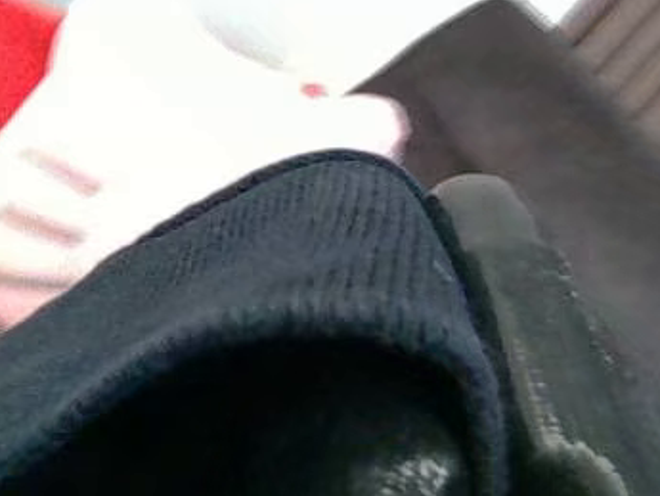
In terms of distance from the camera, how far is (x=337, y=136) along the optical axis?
0.781 metres

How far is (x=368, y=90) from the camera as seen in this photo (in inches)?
45.23

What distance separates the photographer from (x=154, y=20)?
0.659 metres

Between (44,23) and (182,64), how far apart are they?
0.169 metres

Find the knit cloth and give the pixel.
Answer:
(85, 431)

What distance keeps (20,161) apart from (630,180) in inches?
26.48

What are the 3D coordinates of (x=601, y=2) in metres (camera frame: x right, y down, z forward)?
(0.448, -0.404, 1.285)

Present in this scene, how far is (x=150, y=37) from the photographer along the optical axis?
65.5cm

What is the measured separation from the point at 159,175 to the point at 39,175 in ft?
0.315

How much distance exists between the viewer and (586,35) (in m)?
1.296

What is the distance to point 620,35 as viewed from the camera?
1.251m

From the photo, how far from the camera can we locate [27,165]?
62.2 cm

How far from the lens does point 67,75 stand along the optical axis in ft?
2.094

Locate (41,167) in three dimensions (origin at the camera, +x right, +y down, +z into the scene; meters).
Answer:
(-0.233, -0.065, 0.622)

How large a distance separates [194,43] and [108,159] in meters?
0.132
